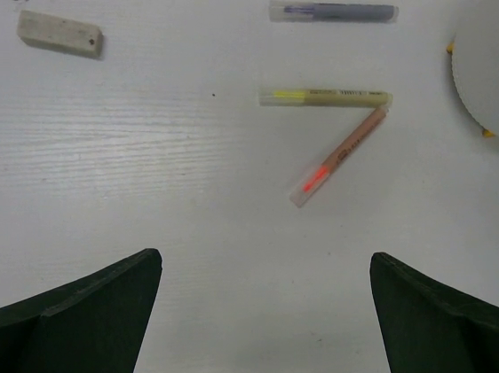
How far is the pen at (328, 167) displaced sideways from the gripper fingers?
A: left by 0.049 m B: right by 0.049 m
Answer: B
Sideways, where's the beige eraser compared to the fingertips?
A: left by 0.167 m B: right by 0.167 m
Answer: A
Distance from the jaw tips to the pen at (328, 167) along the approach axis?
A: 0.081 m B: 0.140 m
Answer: B
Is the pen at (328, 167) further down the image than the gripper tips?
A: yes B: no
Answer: B
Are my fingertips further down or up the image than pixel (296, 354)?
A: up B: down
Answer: A
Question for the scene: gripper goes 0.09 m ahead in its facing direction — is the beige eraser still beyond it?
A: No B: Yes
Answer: B
